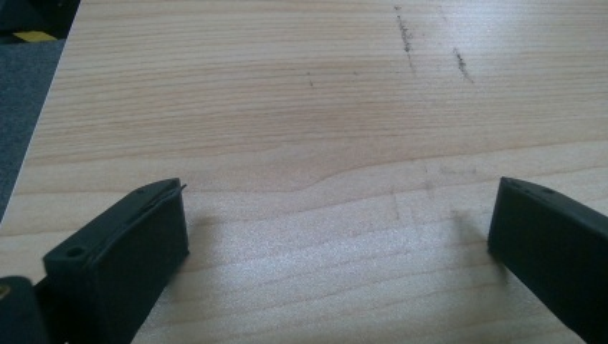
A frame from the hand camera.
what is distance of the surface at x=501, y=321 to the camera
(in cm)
8.7

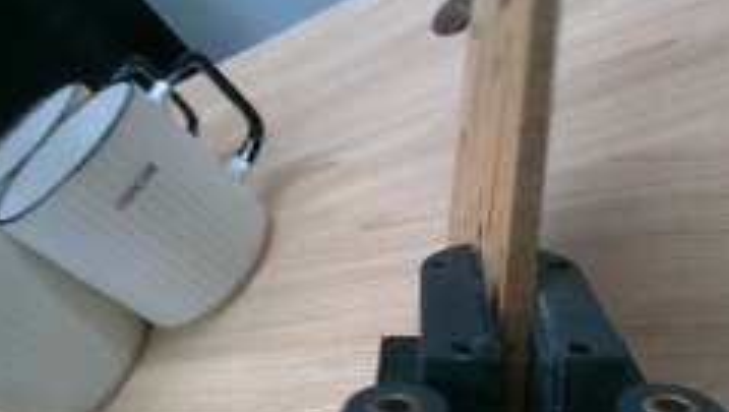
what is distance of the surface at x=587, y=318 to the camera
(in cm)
8.3

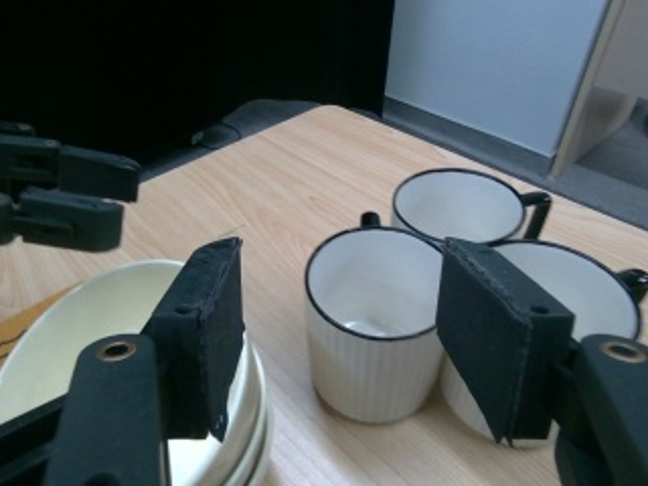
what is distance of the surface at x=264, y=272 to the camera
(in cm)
38.8

